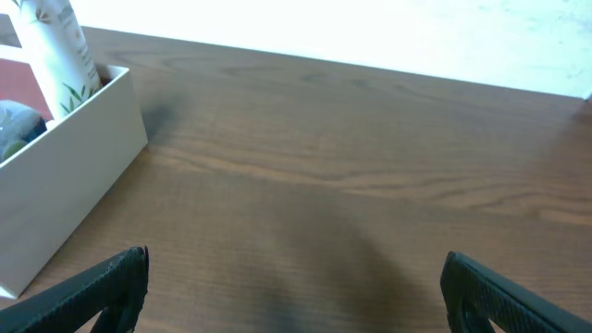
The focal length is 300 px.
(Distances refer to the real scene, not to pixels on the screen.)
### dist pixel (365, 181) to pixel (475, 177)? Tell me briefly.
The distance separating pixel (365, 181) and pixel (475, 177) is roughly 0.147 meters.

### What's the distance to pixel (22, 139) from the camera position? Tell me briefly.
The range from the camera to pixel (22, 139) is 0.204 meters.

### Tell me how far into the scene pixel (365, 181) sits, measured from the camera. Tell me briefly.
The z-distance from the camera to pixel (365, 181) is 0.343 meters.

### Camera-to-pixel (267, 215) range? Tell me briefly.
The distance between the lens and pixel (267, 215) is 0.291 meters.

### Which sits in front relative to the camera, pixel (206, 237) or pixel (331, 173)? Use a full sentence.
Looking at pixel (206, 237) and pixel (331, 173), the camera sits closer to pixel (206, 237).

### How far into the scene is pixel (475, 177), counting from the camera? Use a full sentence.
From where the picture was taken, pixel (475, 177) is about 0.371 meters away.

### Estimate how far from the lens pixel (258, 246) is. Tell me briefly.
The photo places pixel (258, 246) at a depth of 0.265 meters.

